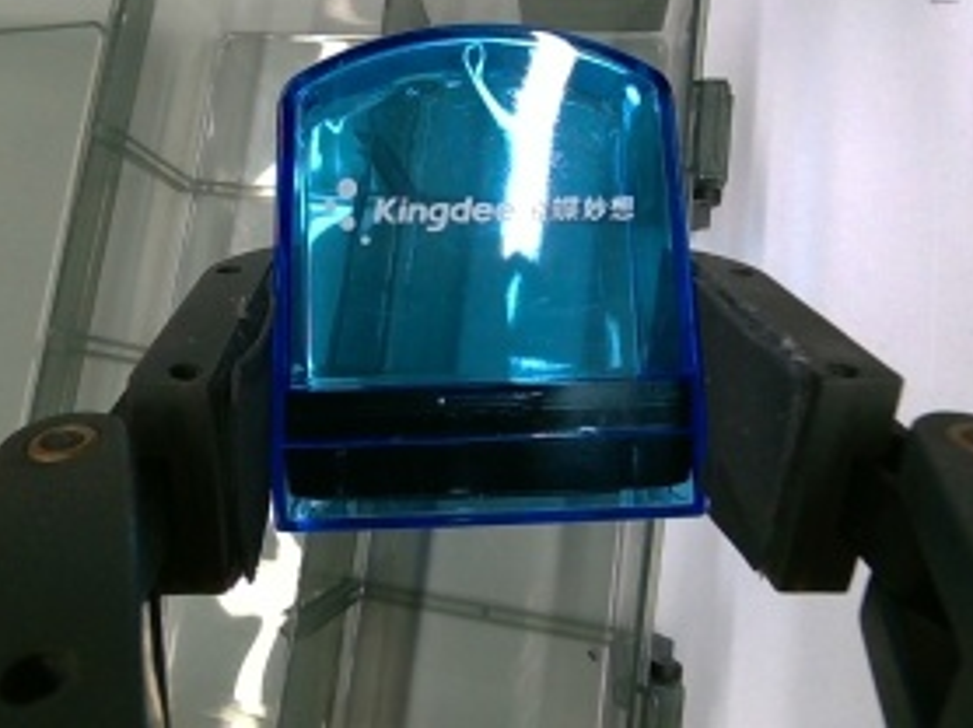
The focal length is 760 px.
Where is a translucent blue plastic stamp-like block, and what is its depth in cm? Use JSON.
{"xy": [484, 358], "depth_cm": 8.3}
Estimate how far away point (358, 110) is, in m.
0.08
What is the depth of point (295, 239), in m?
0.08
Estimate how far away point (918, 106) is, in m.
0.18
